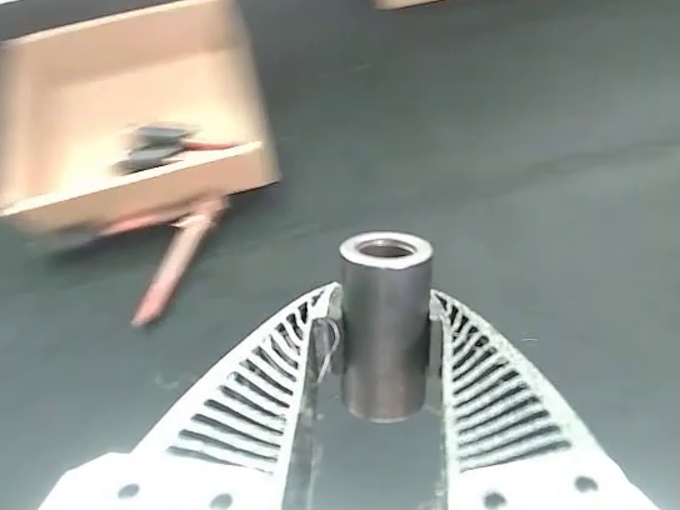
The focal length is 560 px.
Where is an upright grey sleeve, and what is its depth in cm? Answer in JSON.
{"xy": [388, 326], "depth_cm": 11.9}
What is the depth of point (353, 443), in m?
0.294
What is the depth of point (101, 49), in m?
0.425
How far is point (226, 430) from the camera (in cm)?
9.0
